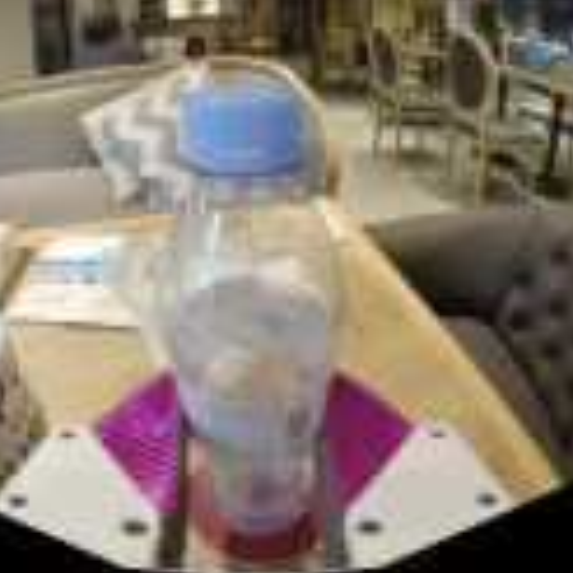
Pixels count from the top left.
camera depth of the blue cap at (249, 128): 75 millimeters.
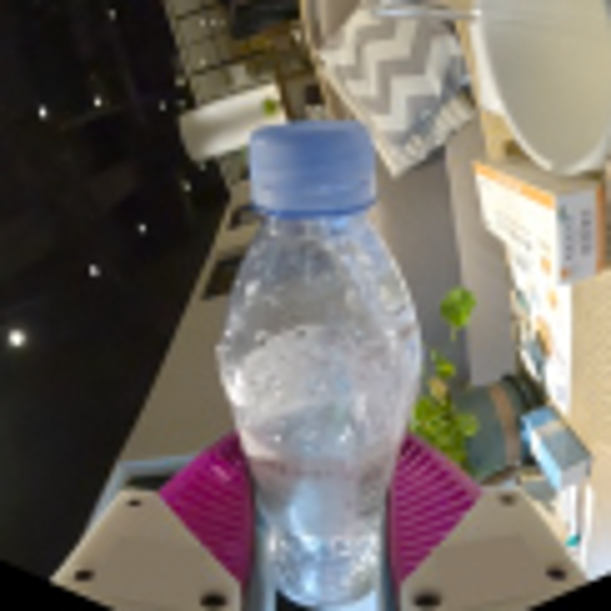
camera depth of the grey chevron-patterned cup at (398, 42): 946 millimeters.
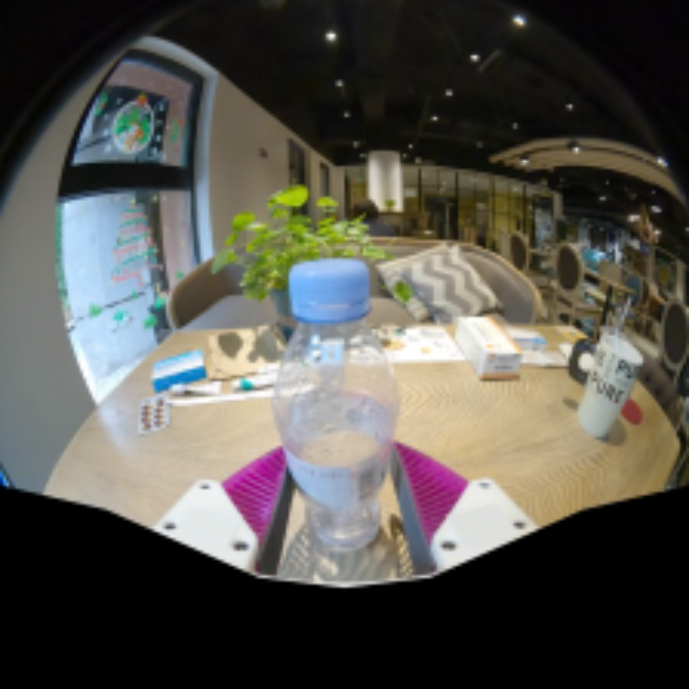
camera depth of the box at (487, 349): 383 millimeters.
